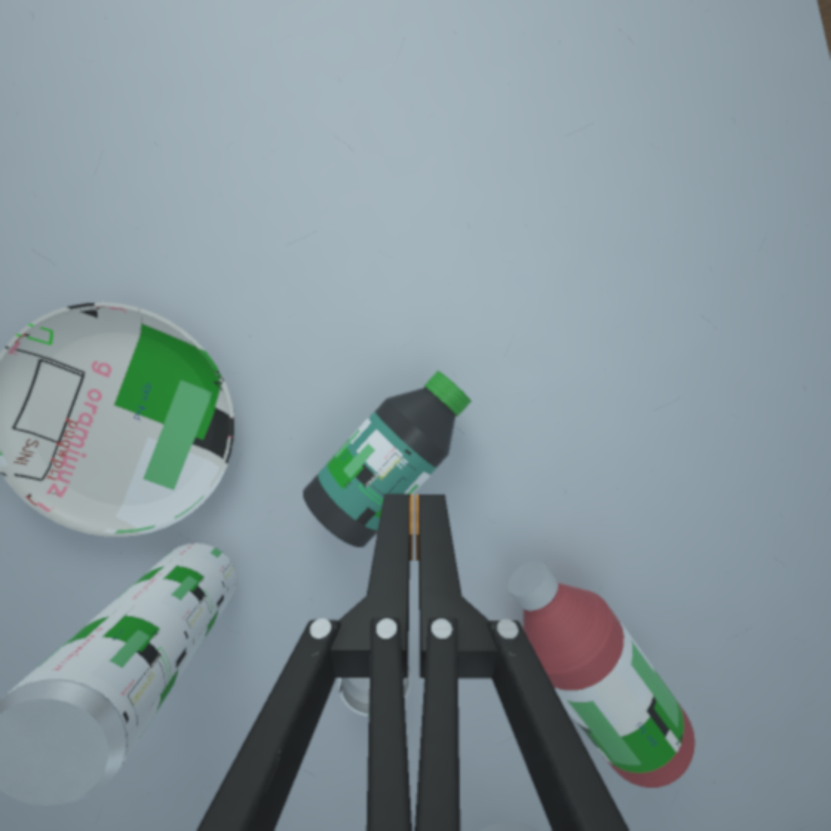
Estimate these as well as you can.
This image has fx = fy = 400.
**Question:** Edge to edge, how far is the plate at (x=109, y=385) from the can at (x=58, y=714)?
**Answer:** 2 centimetres

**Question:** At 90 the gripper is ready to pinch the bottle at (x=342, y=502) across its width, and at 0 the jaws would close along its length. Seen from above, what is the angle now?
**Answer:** 48°

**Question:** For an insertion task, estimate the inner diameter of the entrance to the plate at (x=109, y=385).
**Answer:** 15 centimetres

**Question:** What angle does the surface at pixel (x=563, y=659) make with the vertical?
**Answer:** 49°

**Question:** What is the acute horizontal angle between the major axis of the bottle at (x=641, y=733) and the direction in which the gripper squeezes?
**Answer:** 53°

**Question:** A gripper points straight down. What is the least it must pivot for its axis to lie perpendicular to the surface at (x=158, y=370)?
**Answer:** 0°

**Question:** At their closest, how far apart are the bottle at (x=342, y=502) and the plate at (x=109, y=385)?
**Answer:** 5 centimetres

